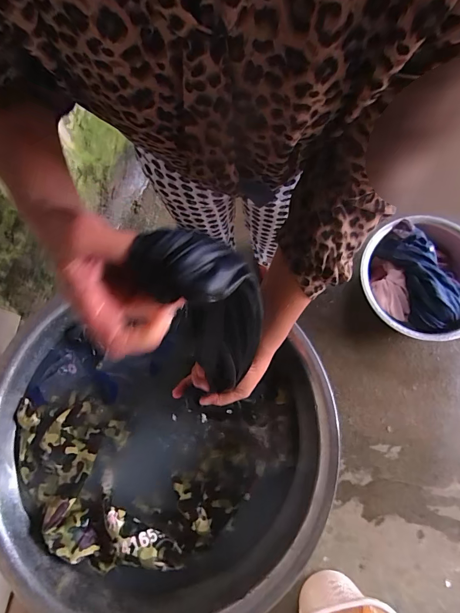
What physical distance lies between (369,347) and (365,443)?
319 millimetres

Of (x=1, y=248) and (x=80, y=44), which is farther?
(x=1, y=248)

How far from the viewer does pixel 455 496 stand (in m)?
1.10

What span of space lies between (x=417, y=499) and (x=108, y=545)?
949 mm

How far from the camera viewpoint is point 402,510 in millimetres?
1091

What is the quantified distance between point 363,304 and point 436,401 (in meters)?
0.40

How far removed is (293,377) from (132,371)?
0.34 m

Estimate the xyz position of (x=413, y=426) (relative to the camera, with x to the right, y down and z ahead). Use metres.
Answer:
(0.612, 0.398, 1.162)

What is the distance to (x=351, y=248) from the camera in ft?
1.24

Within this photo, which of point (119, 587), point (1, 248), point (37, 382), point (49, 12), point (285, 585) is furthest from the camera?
point (1, 248)

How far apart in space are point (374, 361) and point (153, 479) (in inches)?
33.34

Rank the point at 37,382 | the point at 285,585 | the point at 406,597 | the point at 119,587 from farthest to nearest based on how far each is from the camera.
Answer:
the point at 406,597 > the point at 37,382 > the point at 119,587 > the point at 285,585

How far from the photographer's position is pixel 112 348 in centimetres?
23.8

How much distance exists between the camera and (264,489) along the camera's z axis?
0.69m

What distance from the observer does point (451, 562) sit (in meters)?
1.06

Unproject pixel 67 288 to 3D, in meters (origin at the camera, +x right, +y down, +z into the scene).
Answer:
(-0.113, -0.013, 0.243)

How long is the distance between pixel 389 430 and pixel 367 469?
14.5 cm

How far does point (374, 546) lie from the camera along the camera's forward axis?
1103mm

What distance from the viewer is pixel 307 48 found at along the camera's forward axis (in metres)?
0.21

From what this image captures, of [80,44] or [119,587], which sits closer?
[80,44]

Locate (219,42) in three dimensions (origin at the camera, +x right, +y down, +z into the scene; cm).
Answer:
(-0.7, -16.4, 21.7)

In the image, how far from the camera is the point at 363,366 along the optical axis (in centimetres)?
121.9

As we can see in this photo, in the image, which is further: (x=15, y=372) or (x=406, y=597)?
(x=406, y=597)
